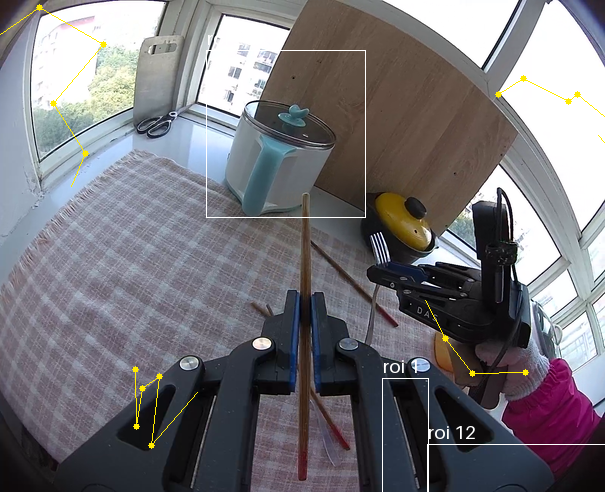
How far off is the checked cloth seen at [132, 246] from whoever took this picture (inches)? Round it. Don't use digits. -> Ten inches.
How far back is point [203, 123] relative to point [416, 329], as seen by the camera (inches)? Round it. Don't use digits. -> Seven inches.
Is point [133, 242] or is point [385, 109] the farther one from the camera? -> Point [385, 109].
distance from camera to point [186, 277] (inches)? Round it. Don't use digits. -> Eleven inches.
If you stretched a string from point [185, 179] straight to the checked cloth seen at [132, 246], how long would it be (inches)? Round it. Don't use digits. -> Seven inches.
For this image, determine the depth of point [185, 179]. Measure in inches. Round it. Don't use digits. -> Fifteen inches.
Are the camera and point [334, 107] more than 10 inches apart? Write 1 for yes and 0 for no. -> 1
